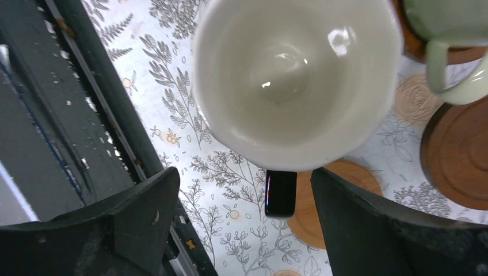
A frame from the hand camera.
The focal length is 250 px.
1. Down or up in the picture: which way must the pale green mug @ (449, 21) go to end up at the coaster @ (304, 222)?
down
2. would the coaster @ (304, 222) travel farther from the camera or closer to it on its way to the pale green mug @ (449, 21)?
closer
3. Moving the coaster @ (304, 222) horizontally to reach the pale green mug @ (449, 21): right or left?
right
